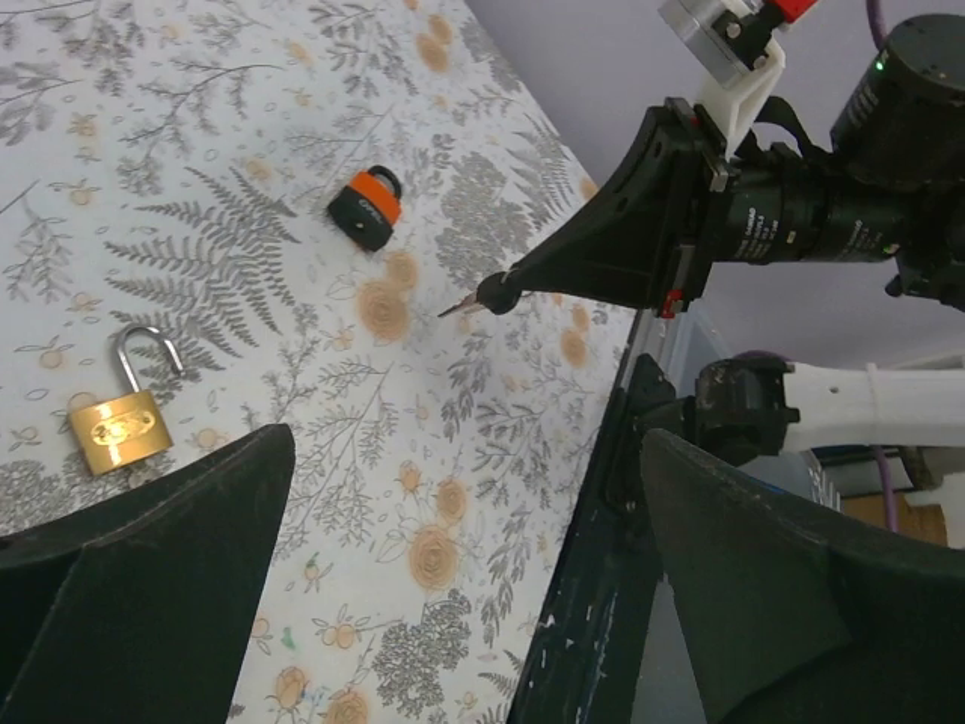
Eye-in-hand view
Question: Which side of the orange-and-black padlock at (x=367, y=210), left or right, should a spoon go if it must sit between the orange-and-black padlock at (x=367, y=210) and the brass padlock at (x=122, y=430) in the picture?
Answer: Left.

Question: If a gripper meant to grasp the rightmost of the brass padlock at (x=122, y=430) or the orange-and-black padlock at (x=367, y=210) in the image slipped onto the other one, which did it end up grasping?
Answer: The brass padlock.

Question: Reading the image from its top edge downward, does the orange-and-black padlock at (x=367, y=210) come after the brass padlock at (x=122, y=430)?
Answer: No.

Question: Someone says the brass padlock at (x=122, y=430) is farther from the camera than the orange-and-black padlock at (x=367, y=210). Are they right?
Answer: No.

